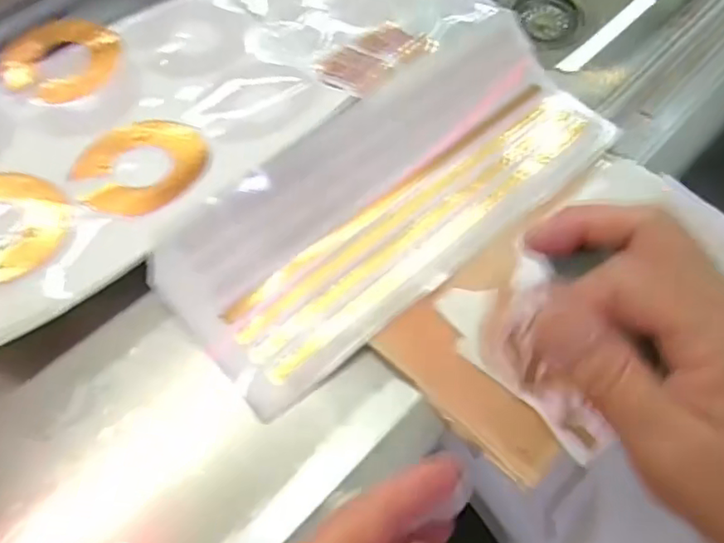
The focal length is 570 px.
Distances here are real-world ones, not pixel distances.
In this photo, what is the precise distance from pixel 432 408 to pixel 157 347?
165 millimetres

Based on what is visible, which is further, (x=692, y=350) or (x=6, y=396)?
(x=6, y=396)

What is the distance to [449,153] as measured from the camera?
403mm

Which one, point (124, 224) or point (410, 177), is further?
point (410, 177)

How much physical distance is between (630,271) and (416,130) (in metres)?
0.243

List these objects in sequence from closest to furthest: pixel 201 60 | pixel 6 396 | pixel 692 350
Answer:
pixel 692 350 < pixel 6 396 < pixel 201 60

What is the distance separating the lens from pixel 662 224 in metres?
0.201

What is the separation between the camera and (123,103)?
1.399ft

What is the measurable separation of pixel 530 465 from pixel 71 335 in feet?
0.886

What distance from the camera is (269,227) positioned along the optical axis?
371mm

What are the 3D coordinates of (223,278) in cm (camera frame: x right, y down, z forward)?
(-8.6, 0.4, 35.5)

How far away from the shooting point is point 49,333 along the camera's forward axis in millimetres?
332

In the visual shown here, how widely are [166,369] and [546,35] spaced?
563 millimetres

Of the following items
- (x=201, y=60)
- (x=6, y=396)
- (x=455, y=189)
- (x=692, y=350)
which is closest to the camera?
(x=692, y=350)

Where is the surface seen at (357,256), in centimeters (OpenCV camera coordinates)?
(-0.3, -0.9, 37.0)

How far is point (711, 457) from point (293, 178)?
28.7 cm

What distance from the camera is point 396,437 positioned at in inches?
12.47

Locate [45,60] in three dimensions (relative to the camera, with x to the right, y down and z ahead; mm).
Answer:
(-246, -164, 445)

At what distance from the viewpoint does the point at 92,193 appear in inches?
15.05

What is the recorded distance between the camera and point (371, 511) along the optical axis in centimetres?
20.8

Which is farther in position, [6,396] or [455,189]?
[455,189]

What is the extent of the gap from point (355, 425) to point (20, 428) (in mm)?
188

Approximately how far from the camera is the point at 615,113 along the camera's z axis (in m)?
0.438
